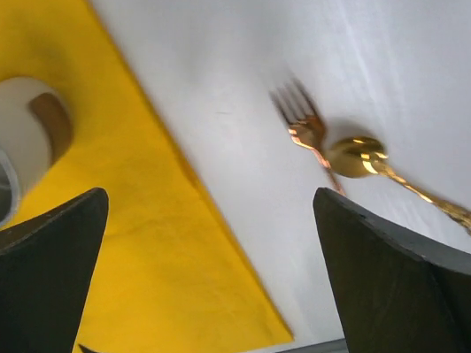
<question>Suppose a sheet of paper hides the photo's left half. Would most of the cup be hidden?</question>
<answer>Yes.</answer>
<question>Turn this picture through a half turn: is the cup then on the right or left of it?</question>
<answer>Right.</answer>
